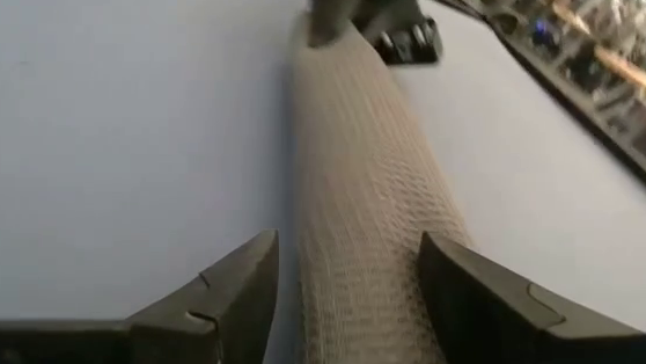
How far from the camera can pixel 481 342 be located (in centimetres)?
7.5

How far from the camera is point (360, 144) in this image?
0.145m

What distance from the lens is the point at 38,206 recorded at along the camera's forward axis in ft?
0.363

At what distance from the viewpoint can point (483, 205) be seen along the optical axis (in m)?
0.245

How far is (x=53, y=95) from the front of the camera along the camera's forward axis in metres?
0.140

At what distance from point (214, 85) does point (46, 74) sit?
72 millimetres

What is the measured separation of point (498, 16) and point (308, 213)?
75.7 centimetres

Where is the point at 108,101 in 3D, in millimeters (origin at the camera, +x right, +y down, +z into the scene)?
(-88, -33, 151)

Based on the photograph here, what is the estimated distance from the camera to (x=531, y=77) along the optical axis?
0.608 metres

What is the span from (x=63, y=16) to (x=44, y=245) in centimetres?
12.5

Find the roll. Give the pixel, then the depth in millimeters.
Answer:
(368, 247), 112 millimeters

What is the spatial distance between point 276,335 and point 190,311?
0.066m

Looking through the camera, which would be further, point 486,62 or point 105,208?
point 486,62

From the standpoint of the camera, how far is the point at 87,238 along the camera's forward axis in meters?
0.112

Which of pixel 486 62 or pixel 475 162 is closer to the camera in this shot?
pixel 475 162

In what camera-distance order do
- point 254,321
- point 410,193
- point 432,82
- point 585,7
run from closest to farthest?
point 254,321 < point 410,193 < point 432,82 < point 585,7

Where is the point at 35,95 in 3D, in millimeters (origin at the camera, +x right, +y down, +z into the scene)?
(-107, -32, 136)

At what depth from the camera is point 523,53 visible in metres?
0.637
